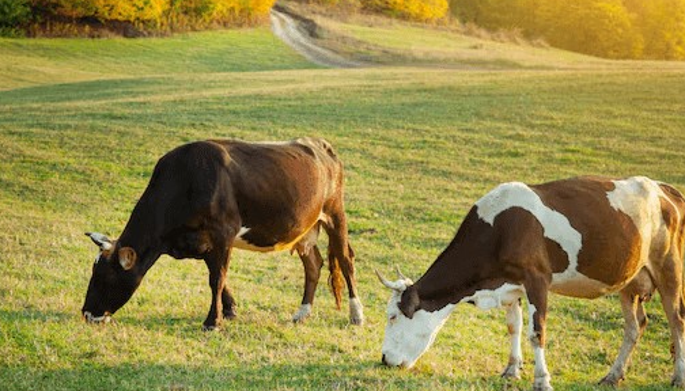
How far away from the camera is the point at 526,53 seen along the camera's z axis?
55.4 meters

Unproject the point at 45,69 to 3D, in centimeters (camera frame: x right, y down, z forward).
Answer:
(-1495, -633, 4054)

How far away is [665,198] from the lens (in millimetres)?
9191

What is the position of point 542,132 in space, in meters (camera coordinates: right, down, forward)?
(6.64, -2.09, 26.55)

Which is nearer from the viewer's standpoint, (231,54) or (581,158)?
(581,158)

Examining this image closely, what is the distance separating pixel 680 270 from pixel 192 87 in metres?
27.4

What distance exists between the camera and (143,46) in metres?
49.5

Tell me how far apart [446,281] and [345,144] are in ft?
52.6

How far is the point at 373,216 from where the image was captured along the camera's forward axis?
17.7 metres

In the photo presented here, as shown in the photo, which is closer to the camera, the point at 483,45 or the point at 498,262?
the point at 498,262

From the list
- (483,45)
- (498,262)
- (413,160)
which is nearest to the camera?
(498,262)

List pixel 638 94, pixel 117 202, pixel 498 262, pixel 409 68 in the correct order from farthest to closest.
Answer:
1. pixel 409 68
2. pixel 638 94
3. pixel 117 202
4. pixel 498 262

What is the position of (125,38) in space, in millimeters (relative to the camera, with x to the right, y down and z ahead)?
(-13851, -10033, 51379)

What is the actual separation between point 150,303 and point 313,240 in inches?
91.4

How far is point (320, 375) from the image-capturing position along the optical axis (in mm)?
8116

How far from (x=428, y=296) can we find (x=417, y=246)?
7.54 meters

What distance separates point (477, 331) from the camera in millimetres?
10939

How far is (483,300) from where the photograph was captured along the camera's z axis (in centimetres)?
824

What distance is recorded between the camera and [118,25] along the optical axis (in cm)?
5284

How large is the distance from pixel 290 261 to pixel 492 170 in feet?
29.7

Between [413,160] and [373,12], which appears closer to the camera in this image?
[413,160]

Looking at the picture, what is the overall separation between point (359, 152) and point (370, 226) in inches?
263

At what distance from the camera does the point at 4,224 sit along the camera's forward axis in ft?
47.3
